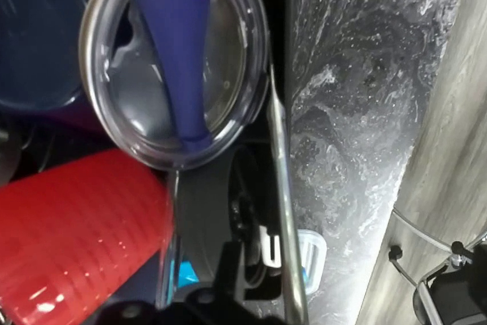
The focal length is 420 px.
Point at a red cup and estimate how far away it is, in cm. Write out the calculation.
Pixel: (73, 239)
Opposite edges: (21, 179), (118, 288)
Size in pixels = √((118 − 21)² + (288 − 179)²) = 146 px
Physical size ≈ 6.4 cm
Depth = focal length × physical size ÷ size in pixels = 420 × 6.4 ÷ 146 = 18.4 cm
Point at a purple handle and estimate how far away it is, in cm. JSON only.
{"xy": [177, 63], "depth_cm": 16.5}
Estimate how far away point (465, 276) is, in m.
1.39
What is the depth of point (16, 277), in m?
0.16
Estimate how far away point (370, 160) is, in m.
0.43
